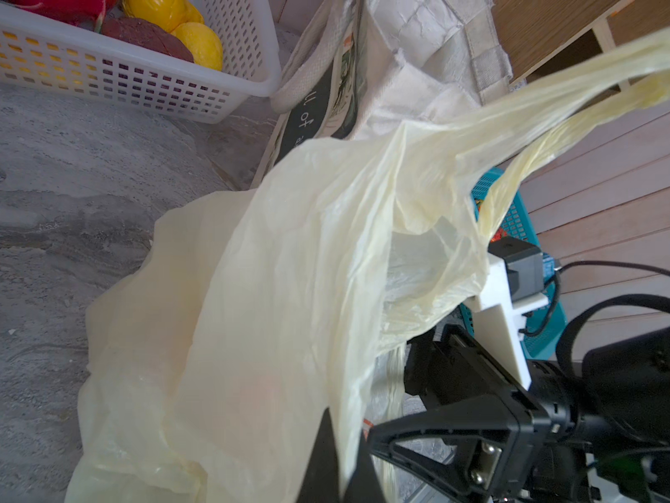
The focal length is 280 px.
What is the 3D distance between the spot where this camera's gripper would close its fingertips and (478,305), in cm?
11.7

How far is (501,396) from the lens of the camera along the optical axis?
0.519 feet

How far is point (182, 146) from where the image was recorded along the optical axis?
0.33 metres

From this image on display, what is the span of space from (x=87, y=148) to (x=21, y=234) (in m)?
0.09

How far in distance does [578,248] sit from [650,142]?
0.21 metres

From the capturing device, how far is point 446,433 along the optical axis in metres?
0.15

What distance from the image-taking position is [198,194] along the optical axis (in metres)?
0.32

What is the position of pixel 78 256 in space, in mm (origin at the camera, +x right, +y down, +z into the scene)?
(-221, 4, 245)

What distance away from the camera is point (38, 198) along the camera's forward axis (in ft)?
0.80

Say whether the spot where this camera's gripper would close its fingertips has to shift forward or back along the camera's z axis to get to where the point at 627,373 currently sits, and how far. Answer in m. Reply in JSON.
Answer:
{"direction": "forward", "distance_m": 0.069}

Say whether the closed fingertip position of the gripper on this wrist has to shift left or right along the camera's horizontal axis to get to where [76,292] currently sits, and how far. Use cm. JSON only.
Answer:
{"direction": "left", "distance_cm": 21.6}

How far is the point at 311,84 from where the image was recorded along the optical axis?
24.9 cm

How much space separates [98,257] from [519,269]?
0.33m

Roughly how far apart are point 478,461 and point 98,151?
1.285 ft

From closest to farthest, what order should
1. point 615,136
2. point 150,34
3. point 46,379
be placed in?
point 46,379
point 150,34
point 615,136

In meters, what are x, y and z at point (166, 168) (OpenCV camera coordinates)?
(-0.183, -0.084, 0.311)

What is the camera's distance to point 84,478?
0.611 ft

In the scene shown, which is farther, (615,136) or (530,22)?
(615,136)

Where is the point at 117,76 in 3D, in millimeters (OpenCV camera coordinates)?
(-188, -141, 249)

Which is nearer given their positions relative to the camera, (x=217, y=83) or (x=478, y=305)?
(x=478, y=305)

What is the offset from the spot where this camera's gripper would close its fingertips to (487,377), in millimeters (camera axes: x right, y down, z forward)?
(94, 19, 79)

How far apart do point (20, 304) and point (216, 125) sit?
0.832 ft

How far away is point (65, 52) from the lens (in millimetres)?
219

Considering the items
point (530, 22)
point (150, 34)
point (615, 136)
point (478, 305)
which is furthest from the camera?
point (615, 136)

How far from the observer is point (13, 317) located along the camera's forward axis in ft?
0.70

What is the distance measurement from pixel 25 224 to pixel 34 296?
0.06 m

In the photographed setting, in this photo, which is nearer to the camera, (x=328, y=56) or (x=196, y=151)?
(x=328, y=56)
